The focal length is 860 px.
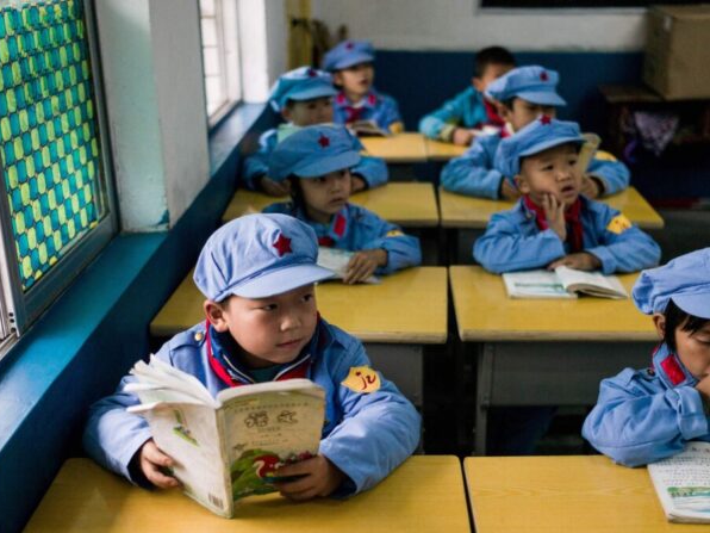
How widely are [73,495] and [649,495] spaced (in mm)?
1082

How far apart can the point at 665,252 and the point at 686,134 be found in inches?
41.2

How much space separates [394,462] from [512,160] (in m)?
1.43

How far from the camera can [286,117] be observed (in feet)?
13.6

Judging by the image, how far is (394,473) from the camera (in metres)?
1.68

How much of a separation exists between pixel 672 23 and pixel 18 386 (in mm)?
4701

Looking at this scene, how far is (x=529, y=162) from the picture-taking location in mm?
2795

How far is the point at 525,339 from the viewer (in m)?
2.30

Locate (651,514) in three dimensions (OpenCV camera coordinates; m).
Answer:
(0.54, 0.45, 1.55)

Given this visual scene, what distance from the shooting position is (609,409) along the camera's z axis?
177 cm

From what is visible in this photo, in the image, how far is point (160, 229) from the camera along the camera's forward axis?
8.29 ft

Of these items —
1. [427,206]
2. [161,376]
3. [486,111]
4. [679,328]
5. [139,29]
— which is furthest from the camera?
[486,111]

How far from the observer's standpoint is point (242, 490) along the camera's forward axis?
5.03 feet

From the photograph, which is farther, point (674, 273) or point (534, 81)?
point (534, 81)

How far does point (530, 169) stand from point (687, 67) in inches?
119

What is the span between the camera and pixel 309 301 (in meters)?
1.76

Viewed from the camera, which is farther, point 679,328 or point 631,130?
point 631,130

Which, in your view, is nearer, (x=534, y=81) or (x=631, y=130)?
(x=534, y=81)

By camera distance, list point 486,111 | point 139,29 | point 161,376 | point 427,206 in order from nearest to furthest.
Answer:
point 161,376
point 139,29
point 427,206
point 486,111

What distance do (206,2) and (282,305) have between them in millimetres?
2802

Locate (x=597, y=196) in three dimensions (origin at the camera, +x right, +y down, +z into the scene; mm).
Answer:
(1004, -291, 3544)

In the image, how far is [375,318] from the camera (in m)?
2.38

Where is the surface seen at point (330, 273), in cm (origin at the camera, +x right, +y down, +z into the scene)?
(-5, 1, 173)
